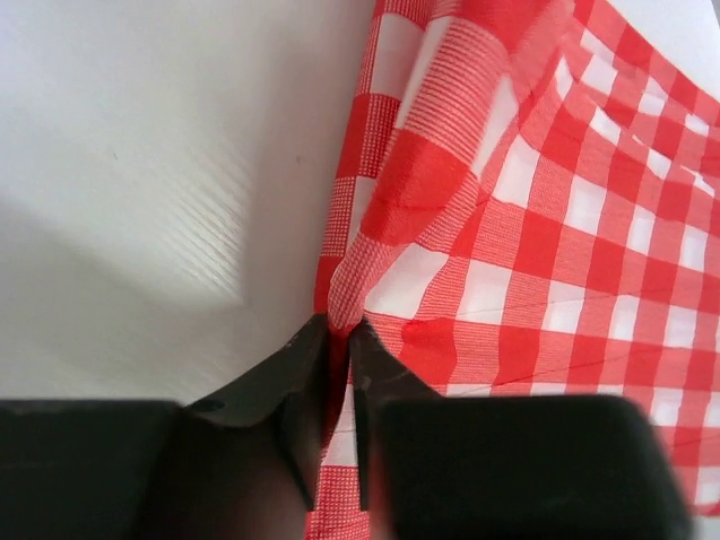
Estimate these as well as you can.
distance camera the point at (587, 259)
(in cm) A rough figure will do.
24 cm
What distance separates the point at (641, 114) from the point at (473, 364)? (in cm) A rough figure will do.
18 cm
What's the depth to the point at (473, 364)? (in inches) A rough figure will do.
8 in
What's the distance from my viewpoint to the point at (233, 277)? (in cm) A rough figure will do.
15 cm
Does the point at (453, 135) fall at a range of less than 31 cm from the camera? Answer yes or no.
yes
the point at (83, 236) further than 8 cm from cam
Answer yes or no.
yes
